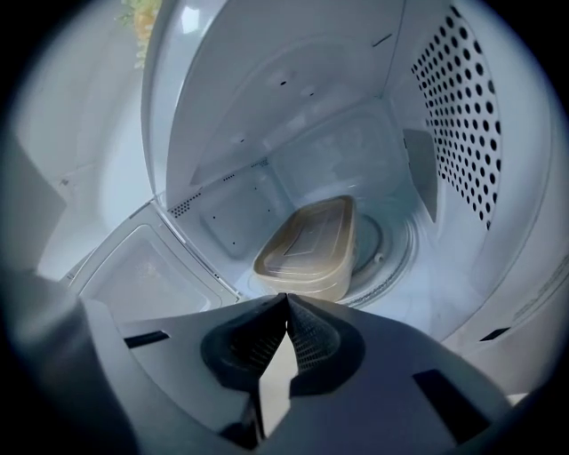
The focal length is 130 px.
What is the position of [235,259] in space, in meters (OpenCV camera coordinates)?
(-0.099, 0.060, 0.244)

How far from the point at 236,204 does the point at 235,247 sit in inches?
3.41

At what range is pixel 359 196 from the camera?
0.26 m

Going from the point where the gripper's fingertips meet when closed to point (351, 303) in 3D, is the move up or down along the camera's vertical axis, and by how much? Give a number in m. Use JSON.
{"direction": "down", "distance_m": 0.029}

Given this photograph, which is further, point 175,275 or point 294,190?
point 294,190

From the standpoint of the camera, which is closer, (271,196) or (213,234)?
(213,234)

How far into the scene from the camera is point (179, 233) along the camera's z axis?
18.1 cm

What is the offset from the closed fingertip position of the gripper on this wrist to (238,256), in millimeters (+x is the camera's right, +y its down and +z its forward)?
(-87, 1, 145)

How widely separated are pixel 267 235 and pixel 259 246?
0.116ft

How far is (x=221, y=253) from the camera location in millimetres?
227

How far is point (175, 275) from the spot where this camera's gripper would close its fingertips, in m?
0.19

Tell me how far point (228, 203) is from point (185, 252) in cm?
12.1

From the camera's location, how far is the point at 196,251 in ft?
0.65

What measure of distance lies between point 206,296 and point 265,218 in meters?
0.21

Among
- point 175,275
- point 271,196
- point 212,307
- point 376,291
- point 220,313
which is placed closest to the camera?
point 220,313

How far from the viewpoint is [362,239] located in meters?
0.18

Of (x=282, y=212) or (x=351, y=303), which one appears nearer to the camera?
(x=351, y=303)

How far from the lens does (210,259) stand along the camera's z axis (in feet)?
0.70

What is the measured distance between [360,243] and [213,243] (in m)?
0.24

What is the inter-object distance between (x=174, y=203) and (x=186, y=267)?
10.7cm

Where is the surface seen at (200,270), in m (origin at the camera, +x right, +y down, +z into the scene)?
(-0.149, 0.072, 0.203)

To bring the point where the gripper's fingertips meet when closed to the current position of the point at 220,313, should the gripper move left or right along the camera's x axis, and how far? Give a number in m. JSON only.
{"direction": "left", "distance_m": 0.034}

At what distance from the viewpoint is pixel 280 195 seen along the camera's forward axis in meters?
0.35

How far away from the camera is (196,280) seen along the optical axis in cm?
20.0

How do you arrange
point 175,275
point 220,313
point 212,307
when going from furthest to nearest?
point 212,307, point 175,275, point 220,313

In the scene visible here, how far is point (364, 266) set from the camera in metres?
0.15

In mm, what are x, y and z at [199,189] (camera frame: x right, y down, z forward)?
(-148, -66, 200)
